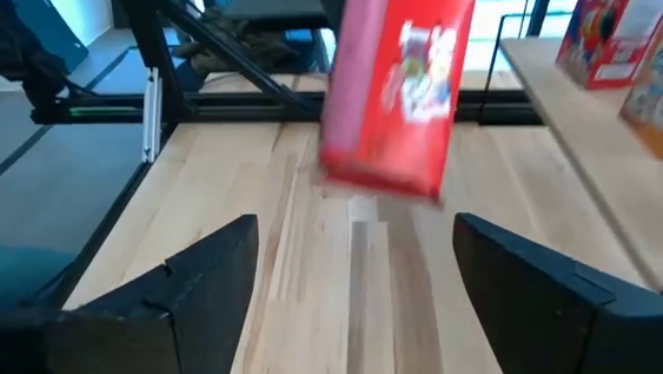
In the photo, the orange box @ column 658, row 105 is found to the right of the gripper.
